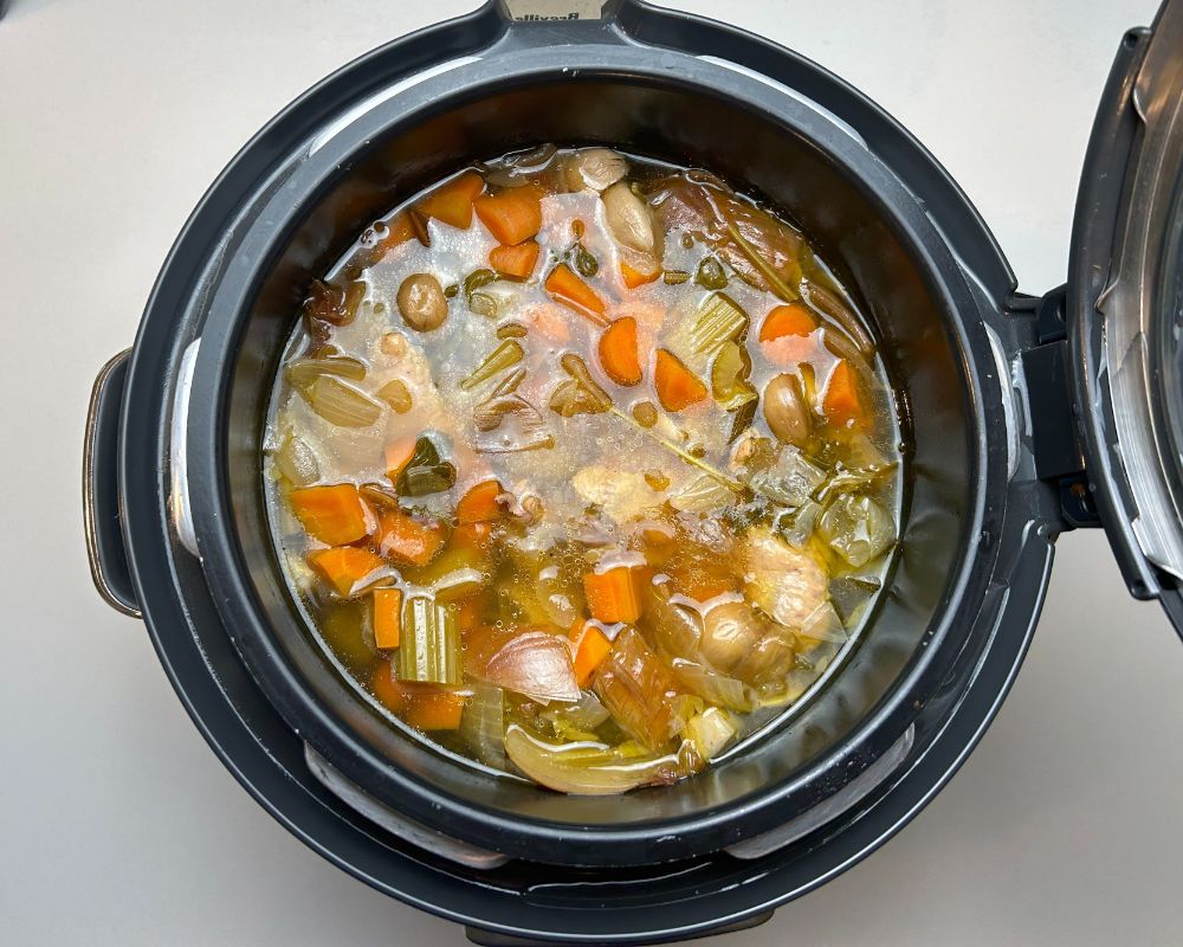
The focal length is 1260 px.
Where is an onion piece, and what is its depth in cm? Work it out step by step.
Location: (590, 766)
Edge pixels: (505, 752), (687, 773)
Size in the image = √((687 - 505)² + (773 - 752)²) = 183 px
Physical size ≈ 6.1 cm
Distance = focal length × physical size / size in the image = 1260 × 6.1 / 183 = 42.0 cm
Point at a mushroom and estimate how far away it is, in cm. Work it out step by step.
Location: (787, 410)
Edge pixels: (777, 375), (799, 446)
Size in the image = √((799 - 777)² + (446 - 375)²) = 74 px
Physical size ≈ 2.6 cm
Distance = focal length × physical size / size in the image = 1260 × 2.6 / 74 = 44.3 cm
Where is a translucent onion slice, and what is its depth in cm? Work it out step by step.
Location: (523, 663)
Edge pixels: (465, 643), (577, 683)
Size in the image = √((577 - 465)² + (683 - 643)²) = 119 px
Physical size ≈ 4.0 cm
Distance = focal length × physical size / size in the image = 1260 × 4.0 / 119 = 42.4 cm
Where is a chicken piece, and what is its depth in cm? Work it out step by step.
Location: (783, 579)
Edge pixels: (748, 535), (812, 614)
Size in the image = √((812 - 748)² + (614 - 535)²) = 102 px
Physical size ≈ 3.5 cm
Distance = focal length × physical size / size in the image = 1260 × 3.5 / 102 = 43.2 cm
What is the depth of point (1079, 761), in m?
0.492
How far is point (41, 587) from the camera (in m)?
0.487
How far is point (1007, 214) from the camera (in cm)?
49.9
